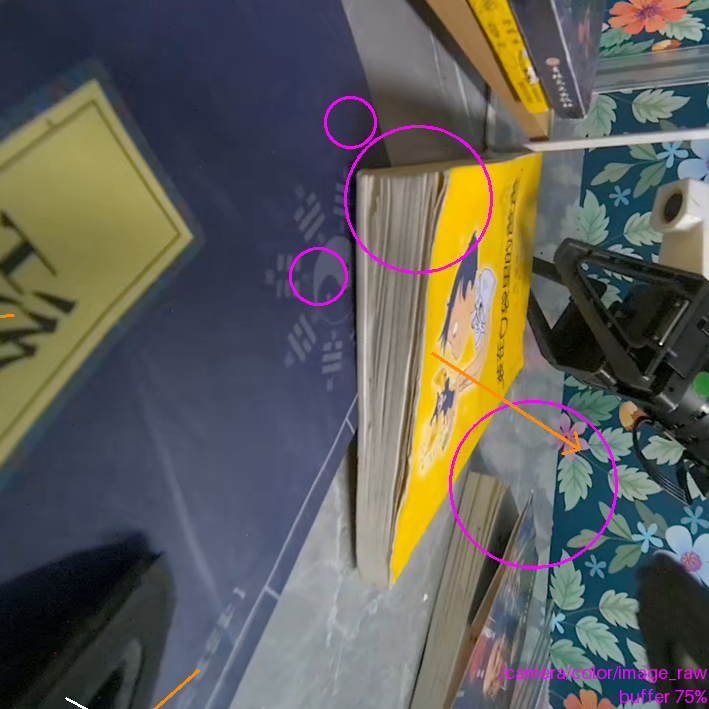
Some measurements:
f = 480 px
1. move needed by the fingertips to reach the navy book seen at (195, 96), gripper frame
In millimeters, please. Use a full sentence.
The TCP reaches the navy book seen at (195, 96) after a tool-frame translation of 38 mm to the left, 81 mm up and 34 mm forward.
